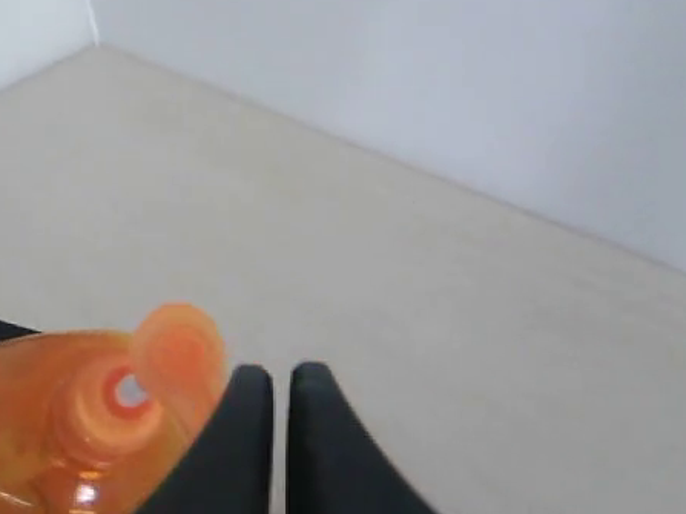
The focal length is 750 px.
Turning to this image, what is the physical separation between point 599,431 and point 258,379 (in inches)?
16.68

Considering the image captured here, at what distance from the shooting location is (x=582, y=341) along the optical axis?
544 mm

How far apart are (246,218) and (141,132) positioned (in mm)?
209

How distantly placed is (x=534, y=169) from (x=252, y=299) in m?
0.24

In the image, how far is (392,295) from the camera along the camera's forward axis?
58.7 centimetres

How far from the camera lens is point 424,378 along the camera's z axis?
1.723ft

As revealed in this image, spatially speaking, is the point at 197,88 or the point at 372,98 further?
the point at 197,88

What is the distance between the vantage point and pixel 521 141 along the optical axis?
1.913ft

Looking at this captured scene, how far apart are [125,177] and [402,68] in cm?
30.3

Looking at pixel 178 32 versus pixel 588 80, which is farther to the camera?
pixel 178 32

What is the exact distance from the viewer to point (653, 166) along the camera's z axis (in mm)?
530

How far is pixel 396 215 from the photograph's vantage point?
663 mm

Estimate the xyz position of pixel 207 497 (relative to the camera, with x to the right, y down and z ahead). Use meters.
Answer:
(-0.014, 0.025, 0.079)

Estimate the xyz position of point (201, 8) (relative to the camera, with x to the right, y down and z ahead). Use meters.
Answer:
(-0.136, -0.239, 0.710)

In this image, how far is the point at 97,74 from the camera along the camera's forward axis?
2.991ft

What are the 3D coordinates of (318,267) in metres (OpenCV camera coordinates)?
(-0.020, 0.009, 0.616)

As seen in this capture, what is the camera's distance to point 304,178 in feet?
2.34

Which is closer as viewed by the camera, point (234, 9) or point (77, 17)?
point (234, 9)

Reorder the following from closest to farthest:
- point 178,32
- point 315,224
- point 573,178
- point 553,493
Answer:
1. point 553,493
2. point 573,178
3. point 315,224
4. point 178,32

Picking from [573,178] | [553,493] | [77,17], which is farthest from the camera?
[77,17]

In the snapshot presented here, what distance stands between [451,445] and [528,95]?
9.88 inches

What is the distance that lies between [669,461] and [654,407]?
1.53 inches

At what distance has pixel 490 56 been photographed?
0.55 m
